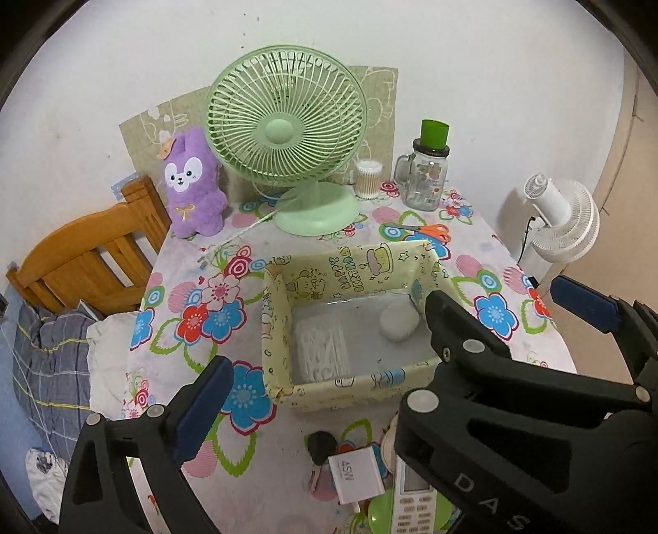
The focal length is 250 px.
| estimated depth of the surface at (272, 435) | 25 centimeters |
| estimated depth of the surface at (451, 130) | 48 centimeters |
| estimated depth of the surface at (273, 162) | 30 centimeters |
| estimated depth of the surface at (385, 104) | 42 centimeters |
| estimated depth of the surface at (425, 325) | 32 centimeters |
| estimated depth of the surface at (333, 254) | 28 centimeters |
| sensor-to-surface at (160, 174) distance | 43 centimeters |
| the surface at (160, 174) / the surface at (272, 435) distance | 57 centimeters |
